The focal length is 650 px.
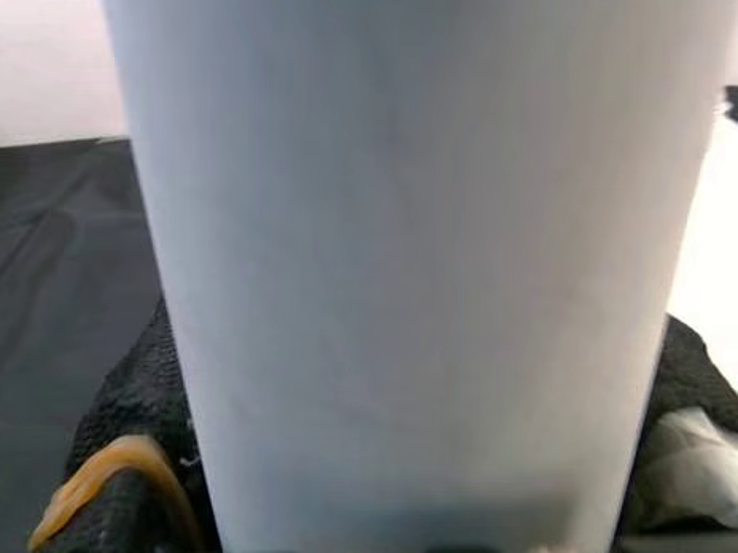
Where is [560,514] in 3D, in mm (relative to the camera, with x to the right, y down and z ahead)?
(18, 23, 65)

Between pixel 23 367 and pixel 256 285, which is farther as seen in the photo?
pixel 23 367

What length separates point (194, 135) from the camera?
0.047 metres

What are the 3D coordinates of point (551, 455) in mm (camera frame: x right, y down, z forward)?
(16, 16, 61)

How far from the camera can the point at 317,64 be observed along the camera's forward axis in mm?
42

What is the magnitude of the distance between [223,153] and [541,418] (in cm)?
3.5

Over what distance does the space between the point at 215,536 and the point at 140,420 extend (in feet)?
0.050

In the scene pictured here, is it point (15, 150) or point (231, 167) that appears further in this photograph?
point (15, 150)

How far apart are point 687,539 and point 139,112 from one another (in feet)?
0.176

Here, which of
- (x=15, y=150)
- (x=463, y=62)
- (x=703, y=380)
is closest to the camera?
(x=463, y=62)

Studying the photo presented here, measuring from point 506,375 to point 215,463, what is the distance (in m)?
0.028

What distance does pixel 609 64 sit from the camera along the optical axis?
0.043 m

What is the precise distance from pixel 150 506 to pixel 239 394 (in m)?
0.014

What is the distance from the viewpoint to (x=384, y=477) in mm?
59

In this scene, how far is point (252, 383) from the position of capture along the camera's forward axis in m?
0.056

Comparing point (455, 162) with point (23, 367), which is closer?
point (455, 162)

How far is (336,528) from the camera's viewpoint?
0.062 m

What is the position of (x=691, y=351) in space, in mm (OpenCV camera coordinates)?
(35, 8, 73)

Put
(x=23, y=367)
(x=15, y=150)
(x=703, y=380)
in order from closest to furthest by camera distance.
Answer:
1. (x=703, y=380)
2. (x=23, y=367)
3. (x=15, y=150)

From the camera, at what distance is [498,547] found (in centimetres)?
6.4

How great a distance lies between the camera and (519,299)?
0.167ft

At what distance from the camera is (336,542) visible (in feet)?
0.205

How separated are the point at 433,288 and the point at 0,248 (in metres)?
0.529
